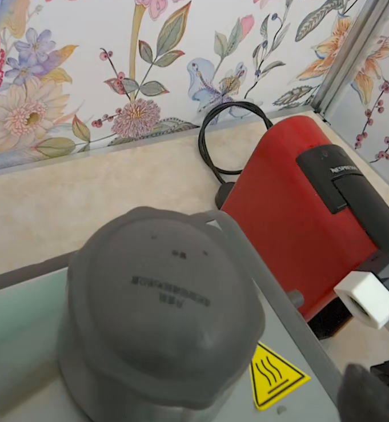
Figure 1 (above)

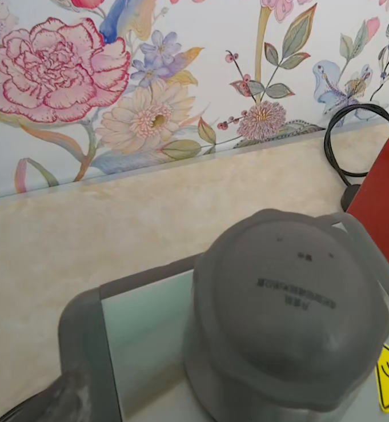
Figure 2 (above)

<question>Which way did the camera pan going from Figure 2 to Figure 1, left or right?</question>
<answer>right</answer>
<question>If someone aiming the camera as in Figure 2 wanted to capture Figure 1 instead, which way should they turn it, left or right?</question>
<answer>right</answer>
